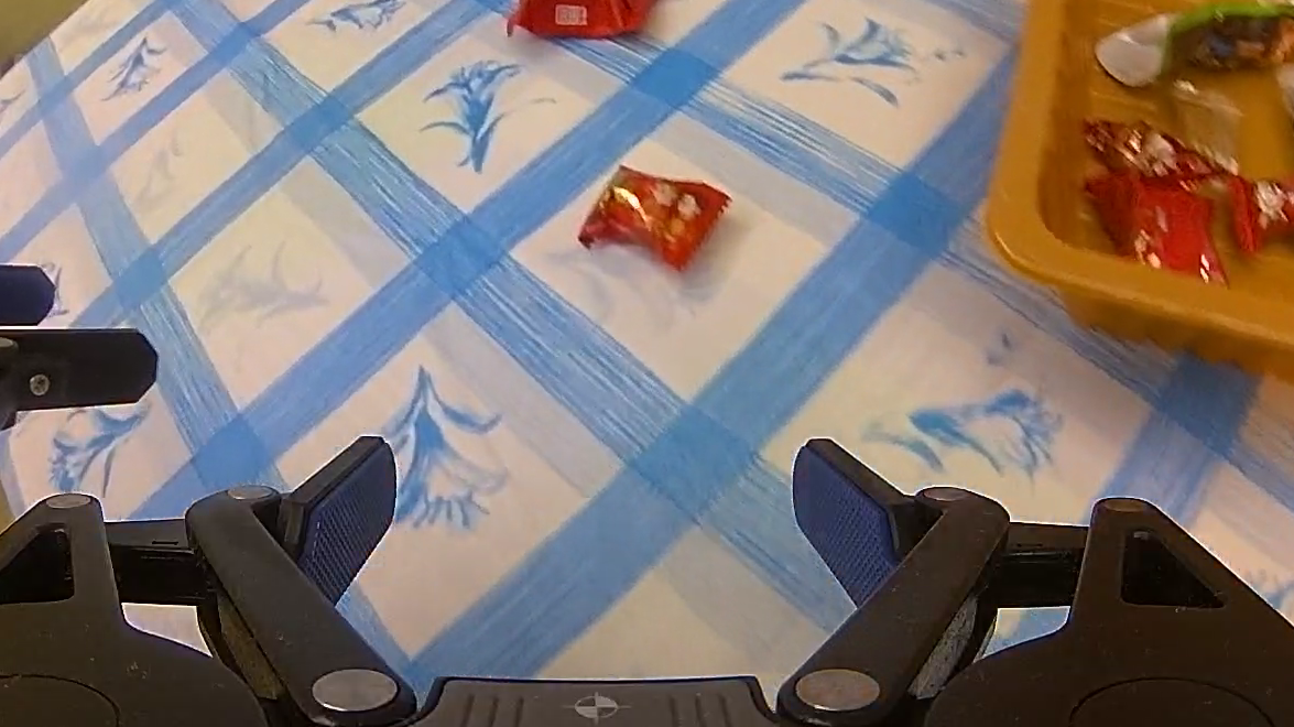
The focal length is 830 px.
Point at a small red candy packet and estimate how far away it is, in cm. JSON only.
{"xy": [666, 216], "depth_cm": 26.9}
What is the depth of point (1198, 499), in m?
0.18
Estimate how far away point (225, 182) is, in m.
0.36
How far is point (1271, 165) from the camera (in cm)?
22.9
